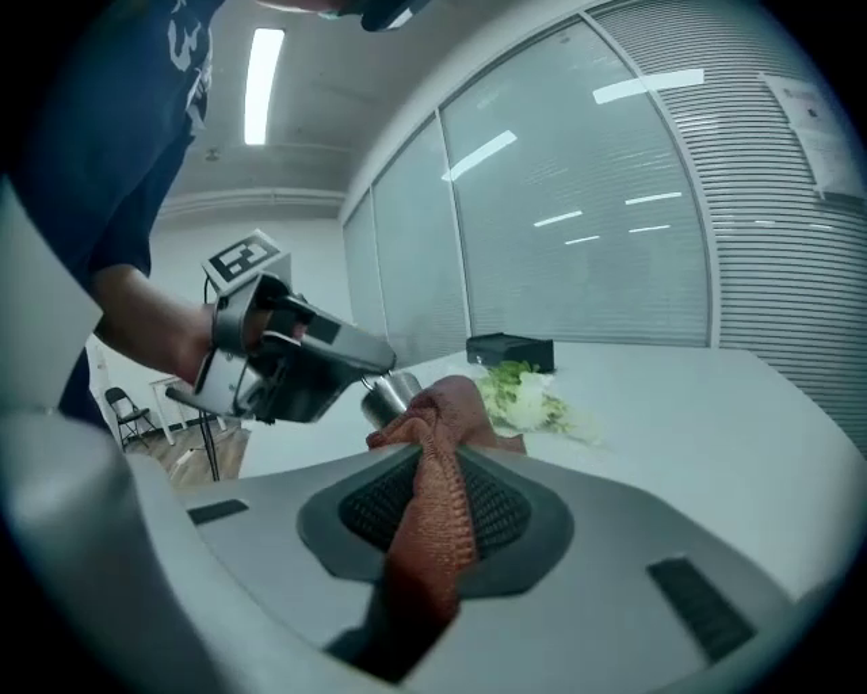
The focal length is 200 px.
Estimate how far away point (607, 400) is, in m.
0.283
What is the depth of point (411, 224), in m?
1.440
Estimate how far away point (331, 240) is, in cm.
270.1
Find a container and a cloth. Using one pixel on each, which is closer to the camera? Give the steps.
Container: at (392, 399), depth ~ 14.9 cm
Cloth: at (438, 475), depth ~ 9.5 cm
Comparison: 9.5 < 14.9
Closer to the camera: cloth
